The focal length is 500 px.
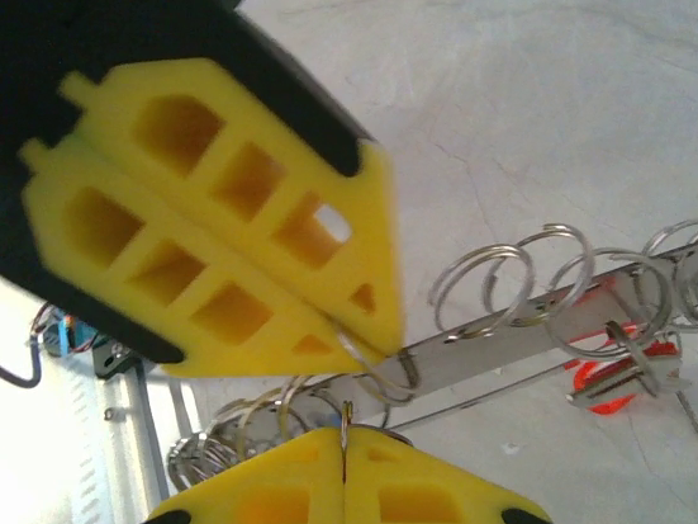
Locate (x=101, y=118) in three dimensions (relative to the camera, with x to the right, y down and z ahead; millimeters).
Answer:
(-32, -19, 64)

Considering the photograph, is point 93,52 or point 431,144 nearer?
point 93,52

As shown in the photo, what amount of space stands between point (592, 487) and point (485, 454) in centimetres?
4.6

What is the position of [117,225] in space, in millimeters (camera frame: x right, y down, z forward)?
(-36, -6, 77)

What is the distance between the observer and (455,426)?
0.808 ft

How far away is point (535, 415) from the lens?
0.23 metres

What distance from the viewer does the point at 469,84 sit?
326mm

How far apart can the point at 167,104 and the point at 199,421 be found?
0.30 metres

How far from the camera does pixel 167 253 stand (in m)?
0.08

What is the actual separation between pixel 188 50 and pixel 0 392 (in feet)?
1.70

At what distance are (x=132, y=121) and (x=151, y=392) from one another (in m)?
0.33

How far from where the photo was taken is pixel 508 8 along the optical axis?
335 millimetres

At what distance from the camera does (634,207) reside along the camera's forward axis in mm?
247

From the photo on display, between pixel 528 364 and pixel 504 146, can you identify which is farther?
pixel 504 146

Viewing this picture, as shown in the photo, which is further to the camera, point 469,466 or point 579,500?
point 469,466

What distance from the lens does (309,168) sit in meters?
0.07

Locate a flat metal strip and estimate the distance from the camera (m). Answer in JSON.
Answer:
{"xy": [475, 353], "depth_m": 0.108}

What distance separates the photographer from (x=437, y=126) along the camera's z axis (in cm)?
32.5
